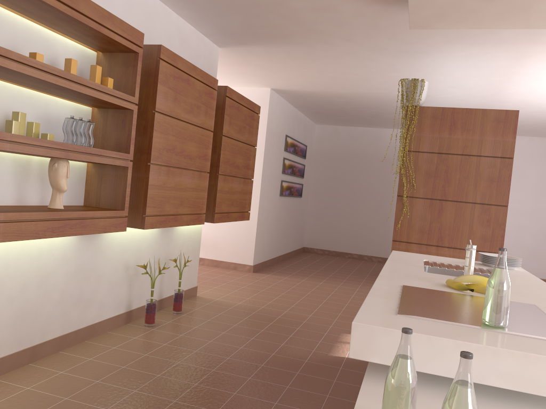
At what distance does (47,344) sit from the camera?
2847mm

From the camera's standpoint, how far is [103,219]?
265 cm

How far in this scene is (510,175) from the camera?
3.92m

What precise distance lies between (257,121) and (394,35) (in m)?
1.64

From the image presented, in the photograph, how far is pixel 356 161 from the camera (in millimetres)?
8970

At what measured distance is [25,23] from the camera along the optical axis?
7.81 feet

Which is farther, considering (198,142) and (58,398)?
(198,142)

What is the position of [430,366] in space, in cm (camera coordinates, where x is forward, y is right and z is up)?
(124, 41, -42)

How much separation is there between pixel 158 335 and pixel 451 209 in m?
2.61

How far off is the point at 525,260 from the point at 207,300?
20.0ft

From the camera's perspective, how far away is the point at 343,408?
101 inches

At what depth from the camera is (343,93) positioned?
6.20 m

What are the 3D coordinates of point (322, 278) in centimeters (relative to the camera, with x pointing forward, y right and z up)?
(652, 68, -102)

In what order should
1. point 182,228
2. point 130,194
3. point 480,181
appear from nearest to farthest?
point 130,194 → point 480,181 → point 182,228

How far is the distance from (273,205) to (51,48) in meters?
4.70

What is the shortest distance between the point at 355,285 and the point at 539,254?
3933 mm

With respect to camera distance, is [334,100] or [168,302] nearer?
[168,302]

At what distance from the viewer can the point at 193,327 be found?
12.2 ft

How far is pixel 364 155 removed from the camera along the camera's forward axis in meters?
8.93

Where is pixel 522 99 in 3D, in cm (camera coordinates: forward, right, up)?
(556, 294, 124)

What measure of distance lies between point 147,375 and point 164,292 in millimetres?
1470

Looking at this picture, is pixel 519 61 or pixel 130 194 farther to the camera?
pixel 519 61

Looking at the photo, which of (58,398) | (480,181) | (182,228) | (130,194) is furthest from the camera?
(182,228)
